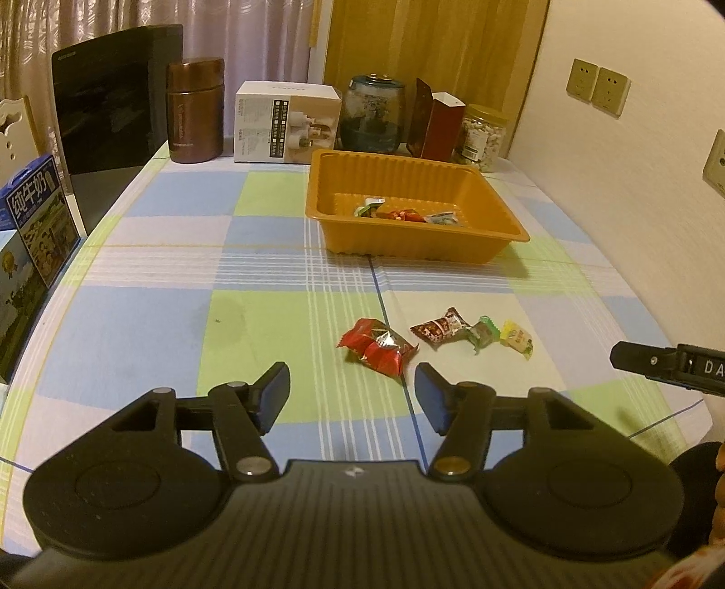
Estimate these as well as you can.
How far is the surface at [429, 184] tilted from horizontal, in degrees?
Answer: 76
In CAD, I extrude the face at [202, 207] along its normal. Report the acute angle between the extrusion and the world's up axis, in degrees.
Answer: 0
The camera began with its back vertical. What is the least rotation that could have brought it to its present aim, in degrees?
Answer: 44
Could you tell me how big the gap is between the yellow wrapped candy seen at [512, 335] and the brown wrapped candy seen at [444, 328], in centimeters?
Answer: 4.1
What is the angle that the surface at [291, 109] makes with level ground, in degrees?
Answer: 88
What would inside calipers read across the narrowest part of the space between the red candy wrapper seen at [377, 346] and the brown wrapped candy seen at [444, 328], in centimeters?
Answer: 2.8
